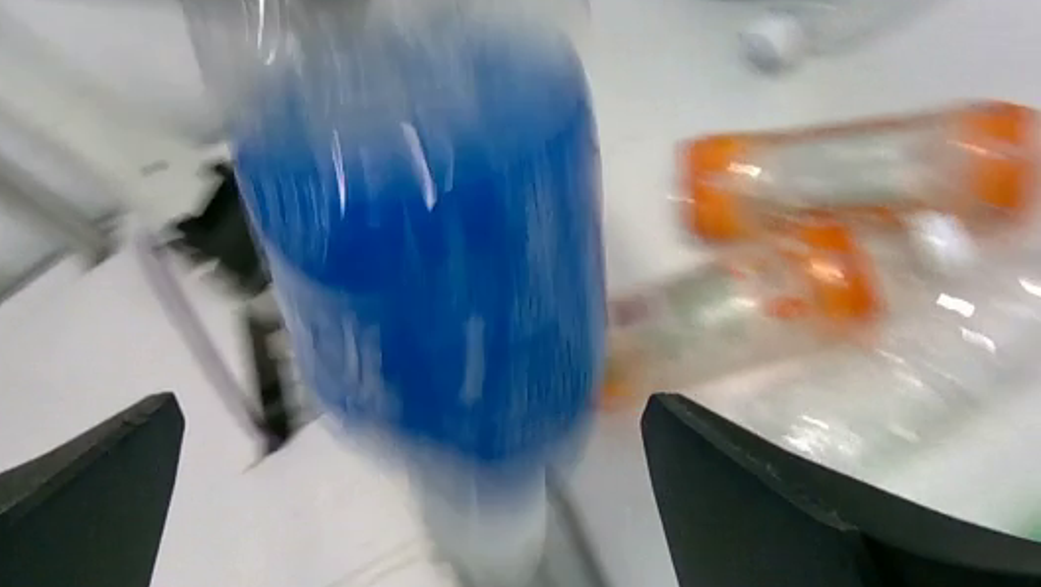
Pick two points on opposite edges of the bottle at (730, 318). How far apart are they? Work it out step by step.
Real size ≈ 6.1 cm
Opposite edges: (710, 261), (748, 366)
Apparent size = sqrt((748 - 710)^2 + (366 - 261)^2) = 112 px
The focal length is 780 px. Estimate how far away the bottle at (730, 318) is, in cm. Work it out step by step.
Depth = focal length * real size / apparent size = 780 * 6.1 / 112 = 42.5 cm
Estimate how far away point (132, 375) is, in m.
0.742
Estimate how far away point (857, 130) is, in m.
0.419
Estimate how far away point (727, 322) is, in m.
0.408
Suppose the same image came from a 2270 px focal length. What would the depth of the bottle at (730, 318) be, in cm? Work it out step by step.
Depth = focal length * real size / apparent size = 2270 * 6.1 / 112 = 123.6 cm
